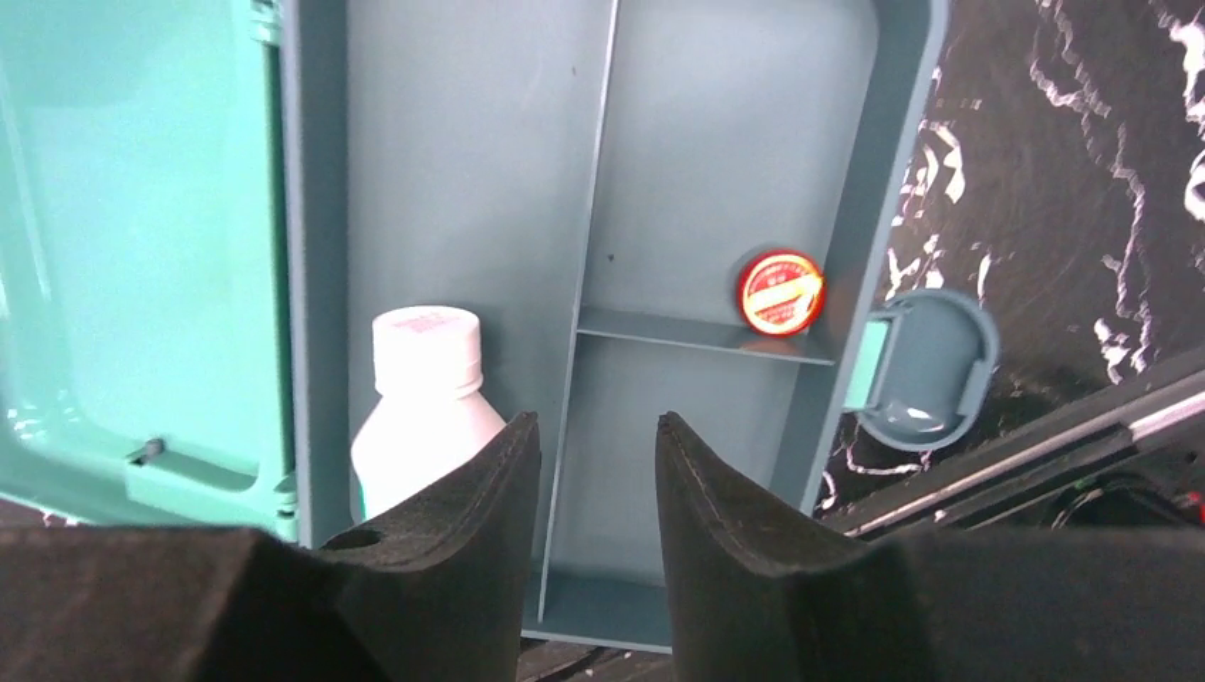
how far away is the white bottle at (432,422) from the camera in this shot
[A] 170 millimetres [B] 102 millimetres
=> [A]
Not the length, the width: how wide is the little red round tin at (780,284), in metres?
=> 0.025 metres
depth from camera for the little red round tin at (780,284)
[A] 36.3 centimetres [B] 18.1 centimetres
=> [B]
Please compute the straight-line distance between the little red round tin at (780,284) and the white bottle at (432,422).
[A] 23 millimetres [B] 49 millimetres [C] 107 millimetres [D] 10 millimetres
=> [C]
